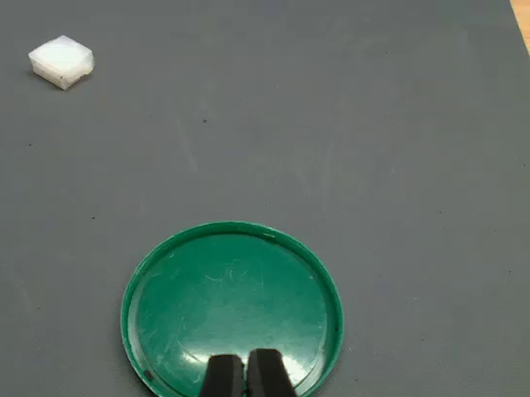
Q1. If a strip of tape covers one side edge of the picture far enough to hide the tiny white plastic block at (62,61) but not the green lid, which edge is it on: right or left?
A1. left

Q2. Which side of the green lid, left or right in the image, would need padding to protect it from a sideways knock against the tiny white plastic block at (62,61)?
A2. left

